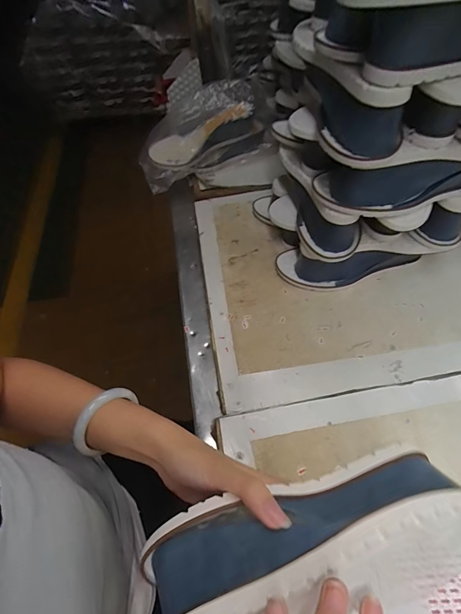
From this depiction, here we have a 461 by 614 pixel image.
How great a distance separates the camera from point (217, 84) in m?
0.580

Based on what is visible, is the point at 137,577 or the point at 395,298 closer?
the point at 137,577

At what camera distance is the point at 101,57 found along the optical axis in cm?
200.4

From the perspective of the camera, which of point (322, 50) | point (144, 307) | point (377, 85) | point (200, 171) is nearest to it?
point (377, 85)

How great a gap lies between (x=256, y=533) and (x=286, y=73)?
69.8 cm

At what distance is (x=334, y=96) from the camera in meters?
0.336

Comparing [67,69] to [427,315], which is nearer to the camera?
[427,315]

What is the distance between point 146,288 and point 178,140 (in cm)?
108.8

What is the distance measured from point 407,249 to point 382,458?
0.315 metres

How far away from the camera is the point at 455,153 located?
1.144 feet

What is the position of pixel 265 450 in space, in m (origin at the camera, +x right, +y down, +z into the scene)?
(0.040, 0.167, 0.372)

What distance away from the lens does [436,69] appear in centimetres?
27.4

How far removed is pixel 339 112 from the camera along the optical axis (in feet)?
1.105

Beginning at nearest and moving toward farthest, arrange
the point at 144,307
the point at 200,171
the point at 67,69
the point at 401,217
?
the point at 401,217
the point at 200,171
the point at 144,307
the point at 67,69

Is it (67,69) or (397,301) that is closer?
(397,301)

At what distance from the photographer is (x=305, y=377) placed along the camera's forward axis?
0.424 m

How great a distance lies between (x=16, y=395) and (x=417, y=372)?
0.471 m

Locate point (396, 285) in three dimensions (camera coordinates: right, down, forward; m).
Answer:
(0.260, -0.034, 0.500)

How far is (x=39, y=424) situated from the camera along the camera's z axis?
33.2 cm

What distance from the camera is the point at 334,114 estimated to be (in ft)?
1.128

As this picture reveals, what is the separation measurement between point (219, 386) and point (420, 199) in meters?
0.344

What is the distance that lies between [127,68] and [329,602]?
2.646 metres

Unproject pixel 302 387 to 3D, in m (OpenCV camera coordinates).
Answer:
(0.093, 0.104, 0.416)
